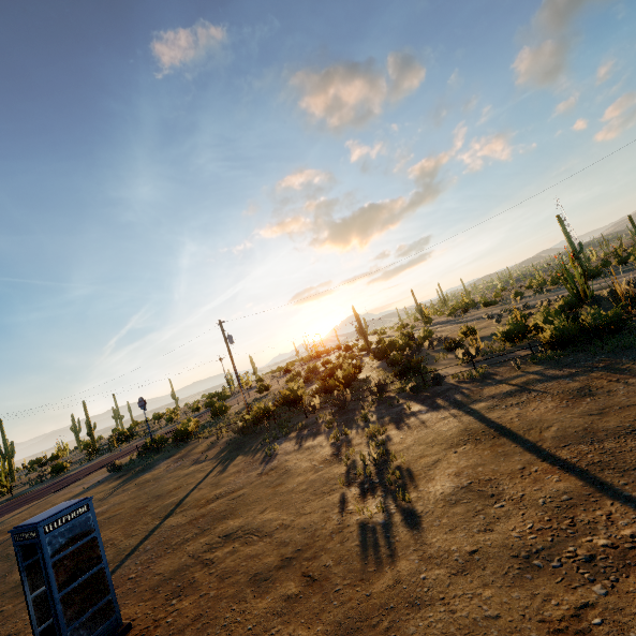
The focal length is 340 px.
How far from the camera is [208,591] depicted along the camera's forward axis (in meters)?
7.31

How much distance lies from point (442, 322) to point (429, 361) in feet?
159

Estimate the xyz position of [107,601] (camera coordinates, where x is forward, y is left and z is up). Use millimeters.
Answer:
(6848, 4142, -5592)

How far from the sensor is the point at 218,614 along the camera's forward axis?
21.3 ft

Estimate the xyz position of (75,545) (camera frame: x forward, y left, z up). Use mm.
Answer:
(6684, 4684, -4408)

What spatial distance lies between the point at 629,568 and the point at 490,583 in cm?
172

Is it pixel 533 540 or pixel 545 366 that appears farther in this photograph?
pixel 545 366

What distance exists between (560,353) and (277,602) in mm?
15171

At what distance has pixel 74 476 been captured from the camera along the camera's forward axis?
31078 mm

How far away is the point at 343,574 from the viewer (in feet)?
21.0

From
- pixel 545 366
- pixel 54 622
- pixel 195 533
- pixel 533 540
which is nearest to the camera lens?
pixel 533 540

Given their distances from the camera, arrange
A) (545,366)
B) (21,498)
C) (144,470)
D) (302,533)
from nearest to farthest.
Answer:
(302,533), (545,366), (144,470), (21,498)

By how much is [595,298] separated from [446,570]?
27518 millimetres

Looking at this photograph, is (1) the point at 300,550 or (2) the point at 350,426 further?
(2) the point at 350,426

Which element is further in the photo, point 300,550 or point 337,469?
point 337,469

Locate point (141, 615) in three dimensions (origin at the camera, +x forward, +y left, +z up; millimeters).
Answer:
(7334, 3727, -6269)

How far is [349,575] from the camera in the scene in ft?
20.8

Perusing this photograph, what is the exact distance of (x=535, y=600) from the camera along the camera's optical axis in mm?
4574

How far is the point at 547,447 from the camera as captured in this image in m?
8.34

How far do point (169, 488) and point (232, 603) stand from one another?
11.5 meters

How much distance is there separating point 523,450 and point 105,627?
972 cm

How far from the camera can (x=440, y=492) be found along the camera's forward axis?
7.97 metres

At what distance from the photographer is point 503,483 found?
24.6 ft
